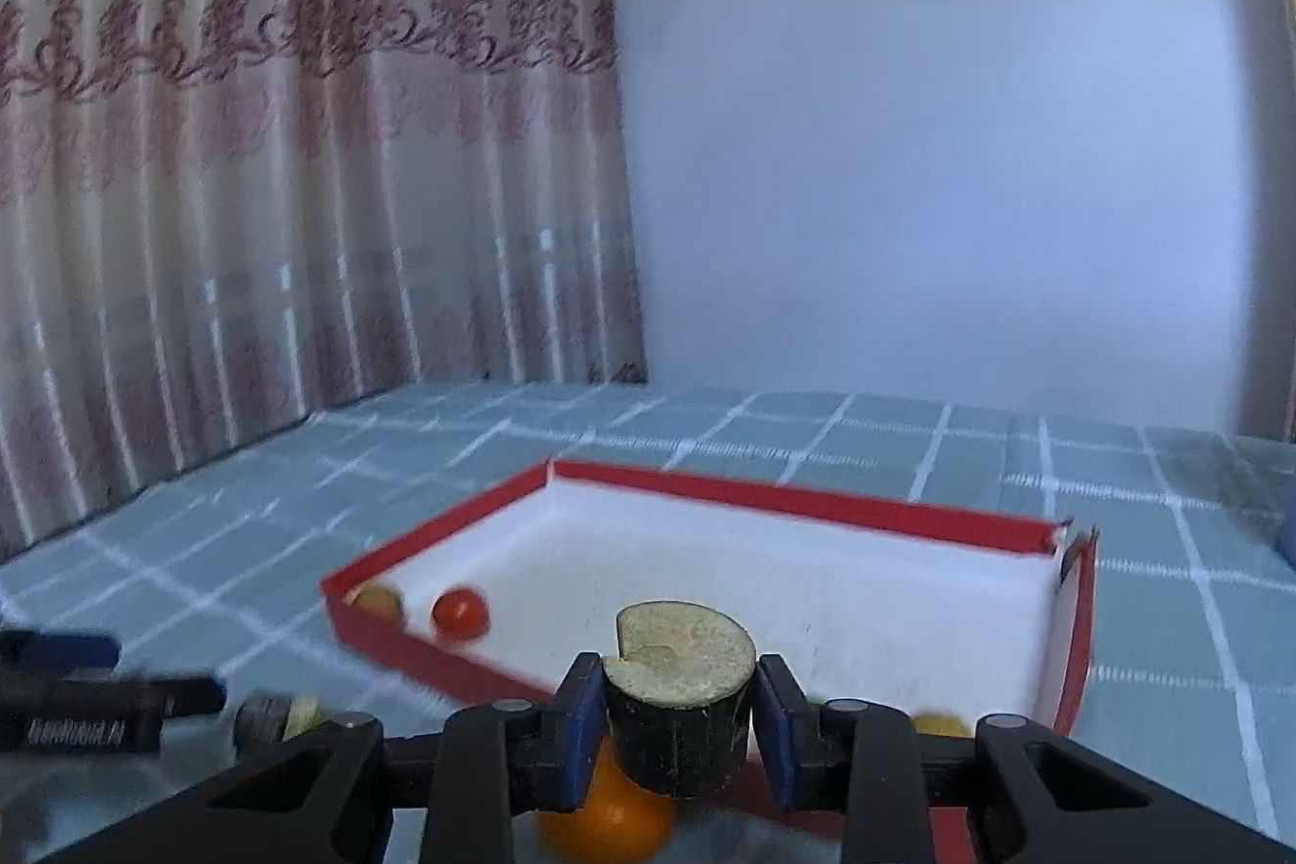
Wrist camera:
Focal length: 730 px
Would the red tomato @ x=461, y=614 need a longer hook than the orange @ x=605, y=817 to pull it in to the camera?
yes
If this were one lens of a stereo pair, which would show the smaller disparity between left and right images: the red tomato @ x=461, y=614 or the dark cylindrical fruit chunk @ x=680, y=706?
the red tomato
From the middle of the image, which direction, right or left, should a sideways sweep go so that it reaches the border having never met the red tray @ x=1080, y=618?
left
